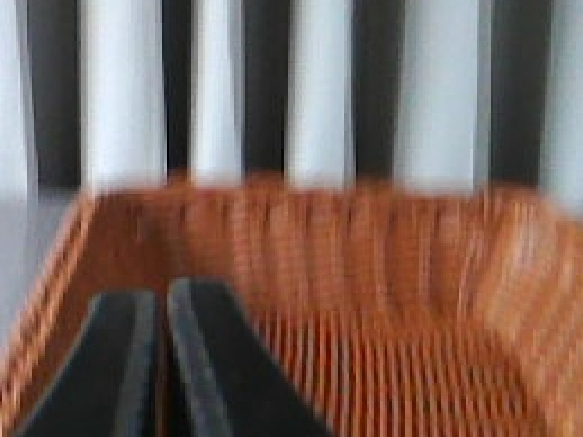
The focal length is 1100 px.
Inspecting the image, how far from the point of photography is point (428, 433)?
456 millimetres

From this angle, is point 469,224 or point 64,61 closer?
point 469,224

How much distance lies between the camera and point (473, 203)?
57.5cm

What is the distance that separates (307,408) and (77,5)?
74.0 centimetres

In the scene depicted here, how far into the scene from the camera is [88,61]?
30.67 inches

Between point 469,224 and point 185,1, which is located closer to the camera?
point 469,224

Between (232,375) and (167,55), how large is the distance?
2.326 ft

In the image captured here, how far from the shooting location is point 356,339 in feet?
1.78

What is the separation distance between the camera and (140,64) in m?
0.77

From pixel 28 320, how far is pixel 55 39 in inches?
17.00

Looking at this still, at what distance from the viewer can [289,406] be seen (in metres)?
0.09

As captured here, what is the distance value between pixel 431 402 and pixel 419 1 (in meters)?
0.37

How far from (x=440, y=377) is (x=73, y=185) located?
0.40 m

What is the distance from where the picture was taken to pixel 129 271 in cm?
54.9

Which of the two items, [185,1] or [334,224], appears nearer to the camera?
[334,224]

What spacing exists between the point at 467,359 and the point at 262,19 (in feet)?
1.12

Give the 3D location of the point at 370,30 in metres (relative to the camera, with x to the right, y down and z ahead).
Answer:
(0.058, -0.136, 0.799)

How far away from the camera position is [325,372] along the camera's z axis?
506 millimetres

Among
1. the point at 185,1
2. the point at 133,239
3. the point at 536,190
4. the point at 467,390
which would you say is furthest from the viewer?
the point at 536,190

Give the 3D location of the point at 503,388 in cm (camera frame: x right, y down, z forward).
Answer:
(8.9, 7.1, 49.7)

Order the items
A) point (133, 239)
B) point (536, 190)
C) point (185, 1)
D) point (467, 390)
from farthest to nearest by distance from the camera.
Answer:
point (536, 190) → point (185, 1) → point (133, 239) → point (467, 390)

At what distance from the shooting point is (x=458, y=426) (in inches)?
18.24

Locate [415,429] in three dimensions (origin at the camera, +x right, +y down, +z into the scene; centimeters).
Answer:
(4.8, 8.2, 46.0)
